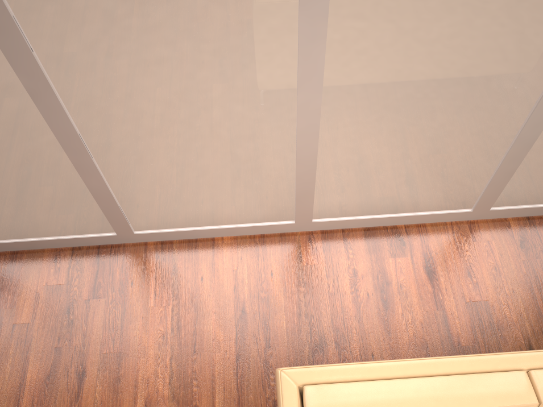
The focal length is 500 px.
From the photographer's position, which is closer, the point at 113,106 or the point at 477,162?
the point at 113,106

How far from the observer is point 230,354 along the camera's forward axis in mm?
2595

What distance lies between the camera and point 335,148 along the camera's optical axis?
7.68 feet

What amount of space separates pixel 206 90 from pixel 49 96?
1.96 ft

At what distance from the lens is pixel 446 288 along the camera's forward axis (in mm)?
2760

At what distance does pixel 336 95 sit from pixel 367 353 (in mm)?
1343

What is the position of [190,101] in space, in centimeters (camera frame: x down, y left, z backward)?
(-40, 32, -204)

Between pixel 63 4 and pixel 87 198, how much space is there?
3.65ft

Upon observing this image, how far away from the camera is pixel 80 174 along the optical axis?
7.80 feet

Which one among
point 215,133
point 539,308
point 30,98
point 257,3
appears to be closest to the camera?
point 257,3

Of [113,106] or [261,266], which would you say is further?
[261,266]

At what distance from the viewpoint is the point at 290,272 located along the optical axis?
2.84m

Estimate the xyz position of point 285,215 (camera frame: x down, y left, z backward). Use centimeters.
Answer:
(7, -8, -281)

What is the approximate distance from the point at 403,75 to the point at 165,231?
1.56 metres

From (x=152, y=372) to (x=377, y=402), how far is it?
135 cm

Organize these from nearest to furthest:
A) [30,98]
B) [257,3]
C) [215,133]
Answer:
[257,3]
[30,98]
[215,133]

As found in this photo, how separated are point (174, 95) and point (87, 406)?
1.62 meters

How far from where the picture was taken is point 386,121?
7.25 ft

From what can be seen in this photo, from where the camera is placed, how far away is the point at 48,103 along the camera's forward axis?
1993mm

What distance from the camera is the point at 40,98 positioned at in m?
1.97

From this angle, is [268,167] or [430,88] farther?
[268,167]

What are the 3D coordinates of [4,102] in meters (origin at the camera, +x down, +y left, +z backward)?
(-0.39, 1.03, -1.99)

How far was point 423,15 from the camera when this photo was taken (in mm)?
1770
